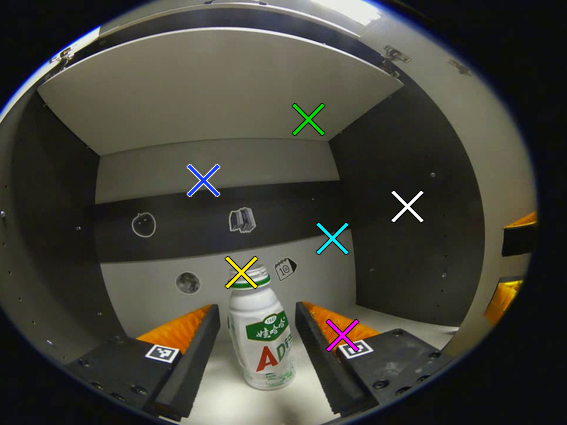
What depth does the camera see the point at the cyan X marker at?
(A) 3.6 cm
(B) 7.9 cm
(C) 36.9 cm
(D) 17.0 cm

C

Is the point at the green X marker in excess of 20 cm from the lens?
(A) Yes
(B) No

A

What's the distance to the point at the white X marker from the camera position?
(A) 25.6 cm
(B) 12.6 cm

A

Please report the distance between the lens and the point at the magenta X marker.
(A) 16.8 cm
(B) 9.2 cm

B

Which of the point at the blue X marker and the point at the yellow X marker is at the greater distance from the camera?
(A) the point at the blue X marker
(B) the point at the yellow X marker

A

